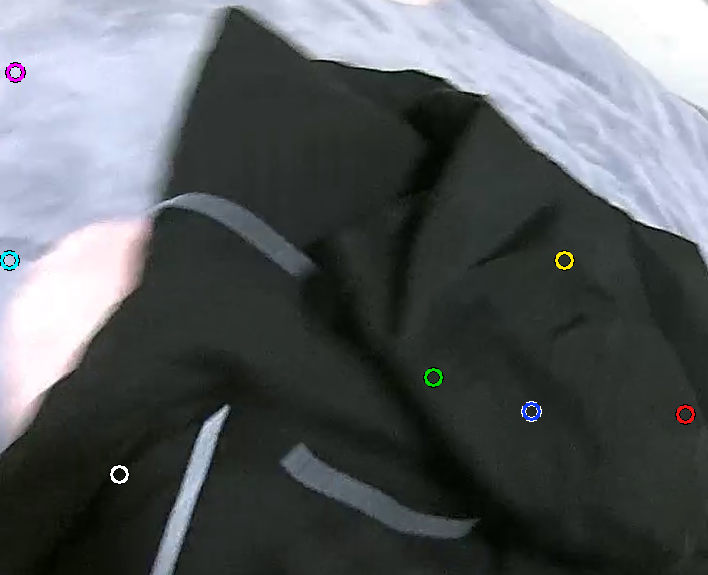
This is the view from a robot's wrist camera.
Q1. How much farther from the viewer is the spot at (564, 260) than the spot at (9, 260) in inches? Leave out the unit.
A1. 1.9

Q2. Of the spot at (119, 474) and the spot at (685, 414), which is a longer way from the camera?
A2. spot at (685, 414)

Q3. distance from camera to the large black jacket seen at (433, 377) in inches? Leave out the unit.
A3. 8.4

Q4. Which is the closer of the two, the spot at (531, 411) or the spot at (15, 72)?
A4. spot at (531, 411)

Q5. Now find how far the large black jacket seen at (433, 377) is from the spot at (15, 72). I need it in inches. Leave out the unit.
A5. 10.4

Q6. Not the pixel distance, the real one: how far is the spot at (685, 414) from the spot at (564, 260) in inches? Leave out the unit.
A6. 3.7

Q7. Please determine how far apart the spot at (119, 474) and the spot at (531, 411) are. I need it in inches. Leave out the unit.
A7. 6.1

